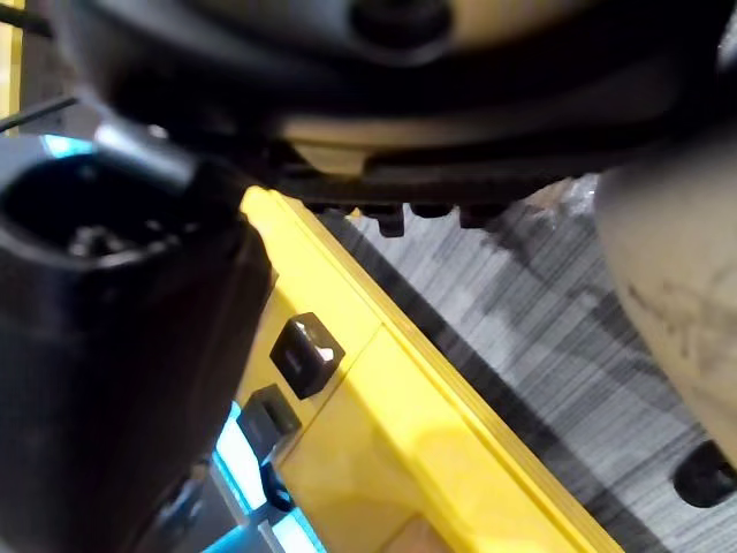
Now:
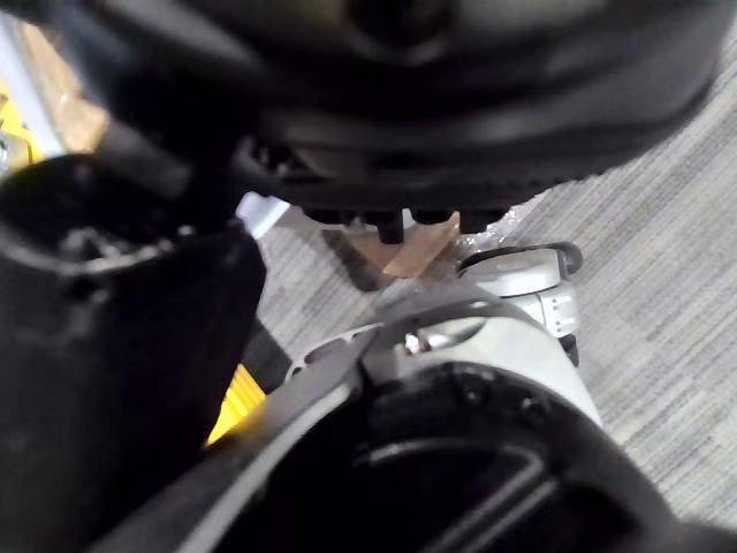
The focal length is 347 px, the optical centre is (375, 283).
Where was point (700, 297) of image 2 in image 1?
out of view
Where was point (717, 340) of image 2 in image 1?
out of view
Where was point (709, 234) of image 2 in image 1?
out of view
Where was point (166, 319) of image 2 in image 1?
on the gripper
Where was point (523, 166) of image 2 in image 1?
on the gripper
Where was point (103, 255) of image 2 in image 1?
on the gripper
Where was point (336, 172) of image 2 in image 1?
on the gripper
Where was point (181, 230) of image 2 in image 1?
on the gripper
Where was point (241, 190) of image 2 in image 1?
on the gripper
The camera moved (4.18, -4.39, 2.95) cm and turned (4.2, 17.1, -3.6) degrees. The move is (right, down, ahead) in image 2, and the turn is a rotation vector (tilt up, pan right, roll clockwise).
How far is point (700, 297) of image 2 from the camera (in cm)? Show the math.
In image 1: out of view, so can't triangulate
Depth ≈ 50.7 cm
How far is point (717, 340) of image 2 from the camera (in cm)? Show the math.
In image 1: out of view, so can't triangulate
Depth ≈ 50.4 cm
